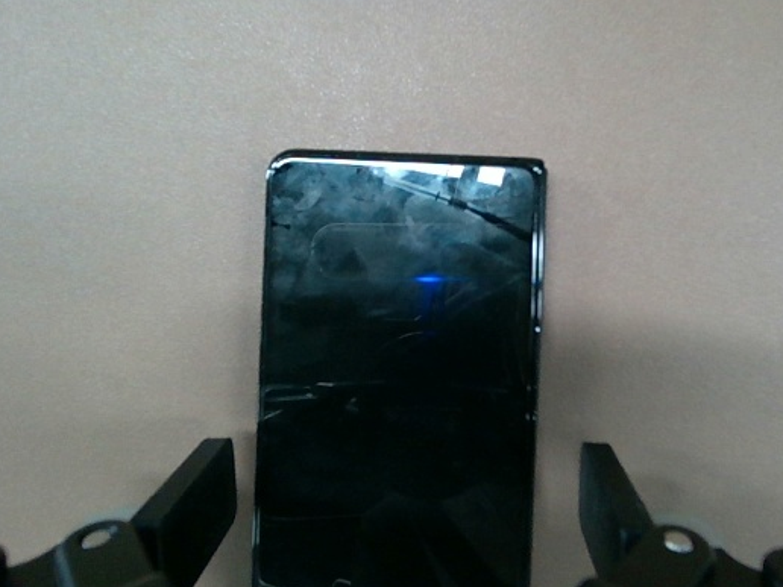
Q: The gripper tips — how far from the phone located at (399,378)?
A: about 1.1 inches
